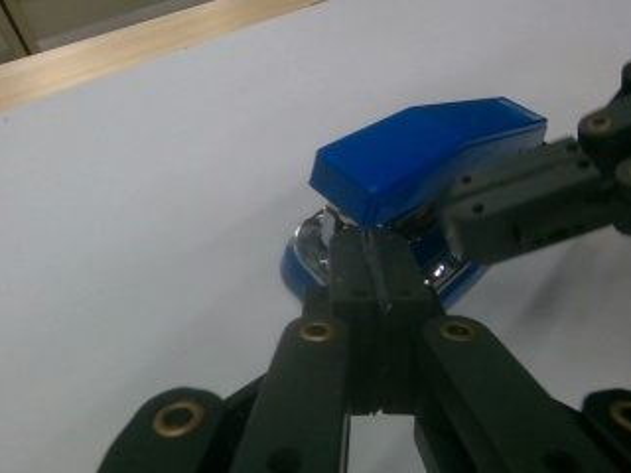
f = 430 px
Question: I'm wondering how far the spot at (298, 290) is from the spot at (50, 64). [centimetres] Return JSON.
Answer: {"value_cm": 27.5}

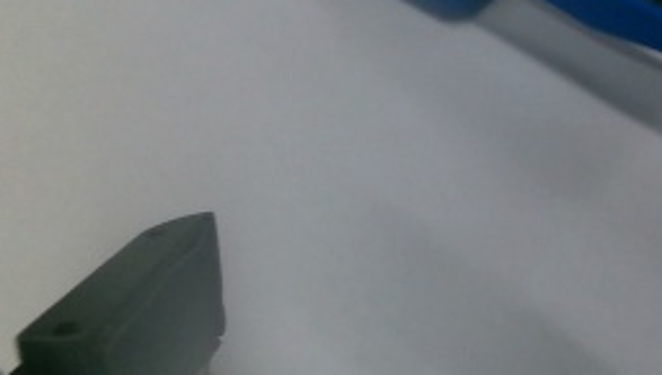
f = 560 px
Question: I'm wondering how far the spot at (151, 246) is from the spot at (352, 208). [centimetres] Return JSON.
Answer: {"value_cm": 9.1}

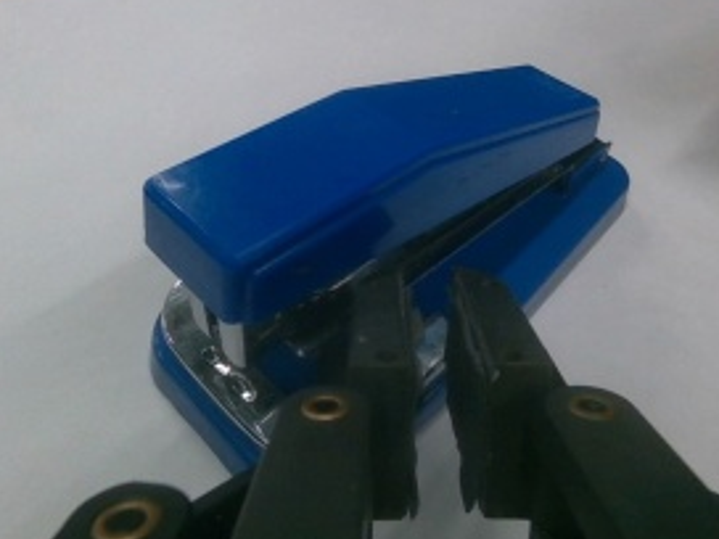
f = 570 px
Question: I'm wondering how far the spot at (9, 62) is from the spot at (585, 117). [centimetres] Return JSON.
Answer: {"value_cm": 18.6}

